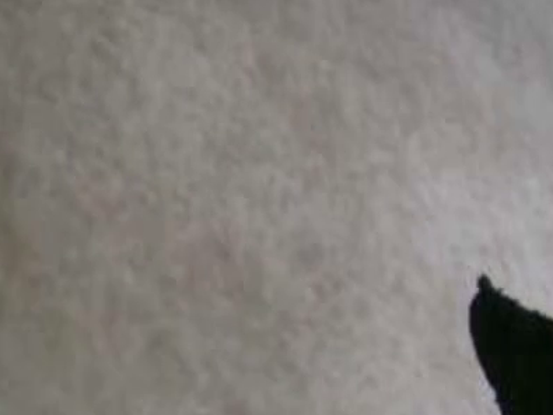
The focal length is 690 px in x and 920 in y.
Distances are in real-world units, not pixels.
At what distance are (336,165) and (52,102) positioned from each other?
0.187 meters

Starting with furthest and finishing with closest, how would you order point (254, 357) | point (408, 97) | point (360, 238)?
point (408, 97) → point (360, 238) → point (254, 357)

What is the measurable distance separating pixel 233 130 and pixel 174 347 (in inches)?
4.73

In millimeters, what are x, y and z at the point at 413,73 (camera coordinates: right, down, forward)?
(97, -72, 540)

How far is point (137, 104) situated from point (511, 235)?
0.985ft

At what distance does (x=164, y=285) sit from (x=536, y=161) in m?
0.378

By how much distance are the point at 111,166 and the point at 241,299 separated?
85mm

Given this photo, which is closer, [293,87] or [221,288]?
[221,288]

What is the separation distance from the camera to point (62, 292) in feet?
0.960

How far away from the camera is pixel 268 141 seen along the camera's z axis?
0.417 metres

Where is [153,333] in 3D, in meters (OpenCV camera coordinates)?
(-0.057, 0.044, 0.314)

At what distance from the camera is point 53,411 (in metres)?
0.268

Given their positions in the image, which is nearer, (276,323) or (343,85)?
(276,323)

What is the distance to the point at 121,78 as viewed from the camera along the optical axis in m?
0.366

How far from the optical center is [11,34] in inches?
13.13

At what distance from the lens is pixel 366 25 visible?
0.527 metres

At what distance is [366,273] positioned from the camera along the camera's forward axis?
422 mm

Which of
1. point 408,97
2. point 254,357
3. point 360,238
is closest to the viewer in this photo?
point 254,357

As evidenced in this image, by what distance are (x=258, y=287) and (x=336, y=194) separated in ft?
0.294

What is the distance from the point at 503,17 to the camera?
663 millimetres

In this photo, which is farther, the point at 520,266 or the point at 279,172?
the point at 520,266

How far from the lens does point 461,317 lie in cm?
46.1

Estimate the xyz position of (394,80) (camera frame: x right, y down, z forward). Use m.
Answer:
(0.081, -0.067, 0.522)
